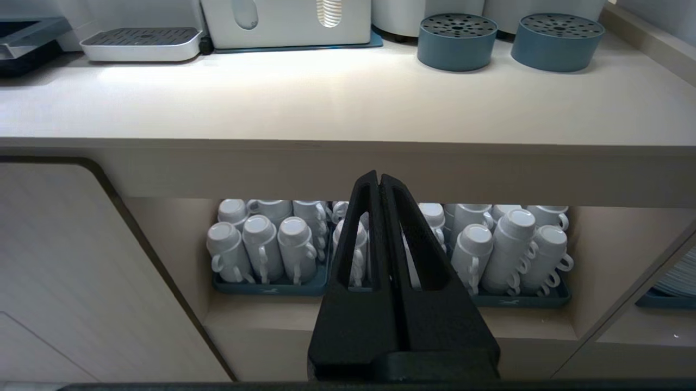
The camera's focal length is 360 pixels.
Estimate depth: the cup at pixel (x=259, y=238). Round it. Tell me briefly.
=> Roughly 30 inches from the viewpoint.
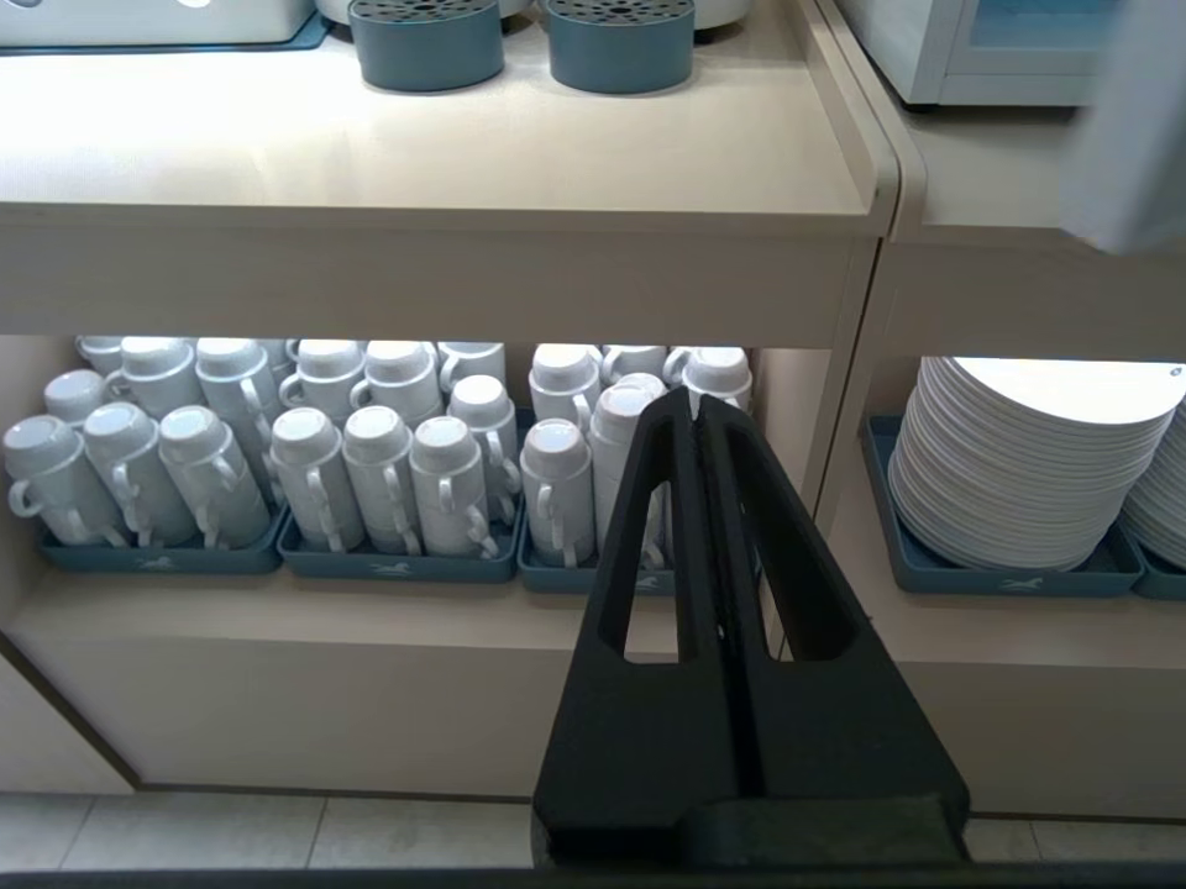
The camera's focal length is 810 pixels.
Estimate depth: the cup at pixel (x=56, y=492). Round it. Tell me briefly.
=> Roughly 33 inches from the viewpoint.
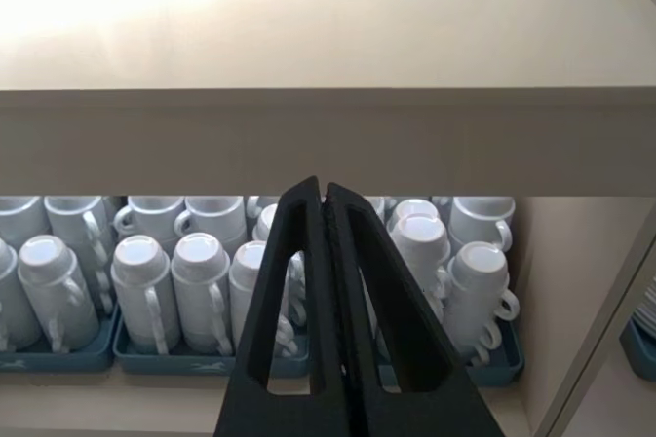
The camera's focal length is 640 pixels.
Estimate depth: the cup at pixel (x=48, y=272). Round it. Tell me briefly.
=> Roughly 31 inches from the viewpoint.
